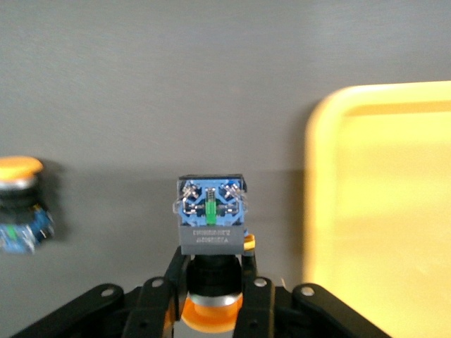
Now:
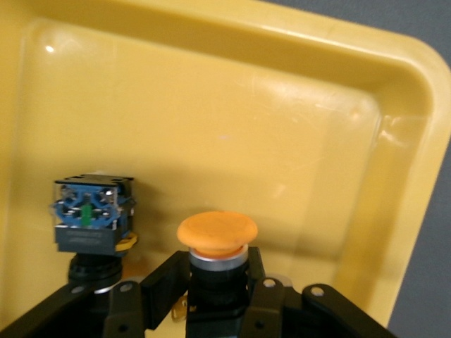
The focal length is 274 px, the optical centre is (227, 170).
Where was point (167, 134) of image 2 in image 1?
[426, 171]
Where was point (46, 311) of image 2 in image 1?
on the gripper
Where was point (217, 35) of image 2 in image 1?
out of view
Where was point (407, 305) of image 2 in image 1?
out of view
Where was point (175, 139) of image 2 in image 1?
[431, 173]
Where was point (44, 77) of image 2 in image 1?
[339, 155]
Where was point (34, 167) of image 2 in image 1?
[338, 215]
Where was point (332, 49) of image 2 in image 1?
out of view
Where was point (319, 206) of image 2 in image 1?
out of view
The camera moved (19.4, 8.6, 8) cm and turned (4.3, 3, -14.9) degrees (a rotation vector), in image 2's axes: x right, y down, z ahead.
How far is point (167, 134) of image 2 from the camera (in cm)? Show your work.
Match in image 1: (426, 171)
Lens distortion: small
Without the rotation = (426, 171) rotated by (-4.3, -3, 14.9) degrees = (398, 239)
Disparity in x = 398 - 167 = 231 px
Pixels from centre = 398 - 227 = 171 px
Depth = (focal length * move right - pixels from centre * move ahead) / disparity = (274 * 19.4 - 171 * 8) / 231 = (5315.6 - 1368) / 231 = 3947.6 / 231 = 17.1 cm
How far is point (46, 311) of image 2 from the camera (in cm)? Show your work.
Match in image 1: it moves with the camera, so can't triangulate
Depth ~ 9.8 cm
